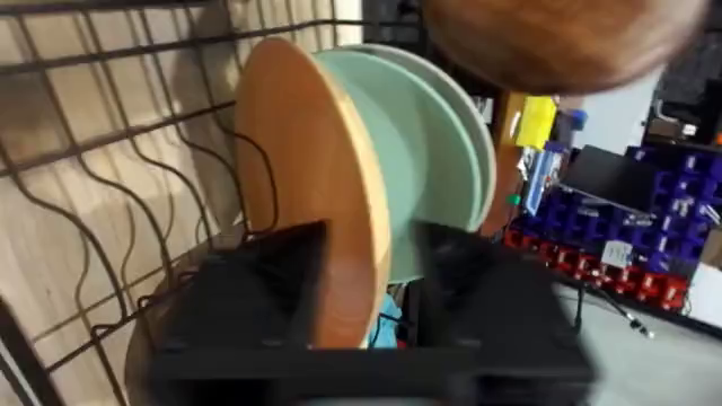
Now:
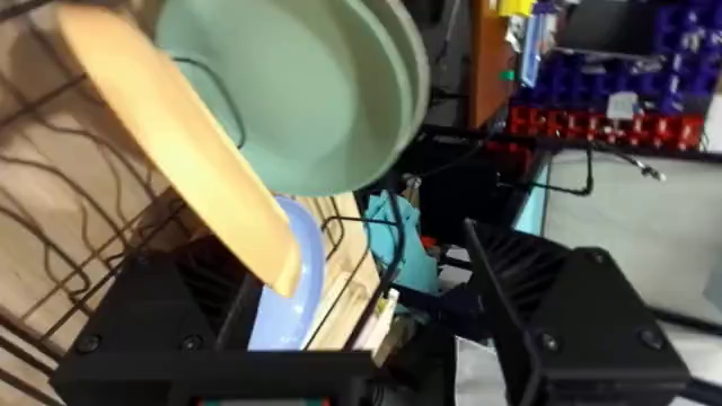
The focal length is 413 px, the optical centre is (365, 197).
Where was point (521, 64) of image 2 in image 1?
[527, 192]
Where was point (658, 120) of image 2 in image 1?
[644, 274]
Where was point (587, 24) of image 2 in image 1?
[589, 170]
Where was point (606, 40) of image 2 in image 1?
[603, 187]
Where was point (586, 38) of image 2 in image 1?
[587, 183]
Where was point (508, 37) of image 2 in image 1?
[519, 165]
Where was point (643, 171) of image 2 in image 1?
[632, 324]
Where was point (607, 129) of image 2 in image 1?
[595, 272]
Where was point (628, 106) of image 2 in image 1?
[622, 256]
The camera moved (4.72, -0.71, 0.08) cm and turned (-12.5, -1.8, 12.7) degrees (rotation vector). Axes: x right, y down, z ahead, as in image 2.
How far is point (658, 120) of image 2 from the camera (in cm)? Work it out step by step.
In image 1: (644, 274)
Lens distortion: small
With the camera's turn undone = (644, 274) rotated by (12.5, 1.8, -12.7) degrees = (663, 119)
Shift in x = 663 - 658 = 5 px, too small to triangulate
Depth by eye ~ 323.6 cm
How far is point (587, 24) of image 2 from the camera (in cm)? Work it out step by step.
In image 1: (589, 170)
Lens distortion: small
With the camera's turn undone = (589, 170) rotated by (12.5, 1.8, -12.7) degrees = (596, 21)
Shift in x = 596 - 587 = 9 px, too small to triangulate
Depth by eye ~ 217.8 cm
